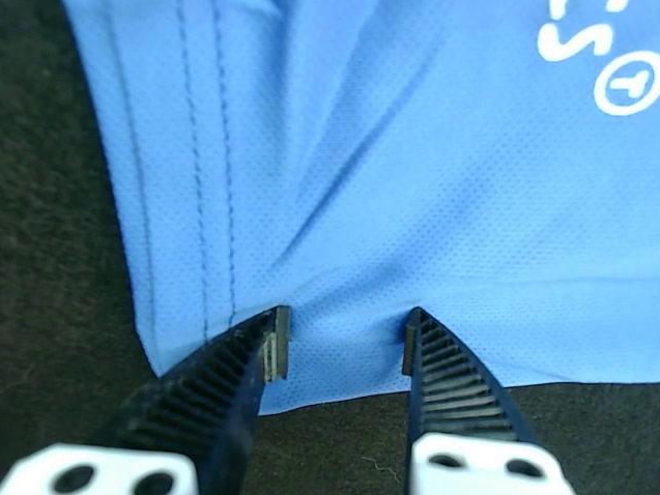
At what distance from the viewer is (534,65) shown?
113 mm

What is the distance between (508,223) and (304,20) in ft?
0.233

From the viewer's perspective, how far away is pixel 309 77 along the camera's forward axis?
10.4 centimetres

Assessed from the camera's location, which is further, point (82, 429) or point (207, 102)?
point (82, 429)

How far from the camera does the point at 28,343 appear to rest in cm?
13.4

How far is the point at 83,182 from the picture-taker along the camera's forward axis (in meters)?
0.118

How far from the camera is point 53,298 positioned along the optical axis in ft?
0.422

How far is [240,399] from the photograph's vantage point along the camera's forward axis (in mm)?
96

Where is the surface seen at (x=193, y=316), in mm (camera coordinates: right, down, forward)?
(-35, 18, 120)

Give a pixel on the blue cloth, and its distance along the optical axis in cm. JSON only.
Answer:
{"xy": [412, 154], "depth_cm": 11.6}

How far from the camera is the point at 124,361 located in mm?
136

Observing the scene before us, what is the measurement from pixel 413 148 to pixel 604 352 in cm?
9.1

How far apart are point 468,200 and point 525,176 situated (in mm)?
15

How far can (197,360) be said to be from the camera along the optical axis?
100 millimetres

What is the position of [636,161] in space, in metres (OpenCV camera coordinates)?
(0.081, -0.023, 0.123)

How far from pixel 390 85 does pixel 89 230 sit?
0.277 feet
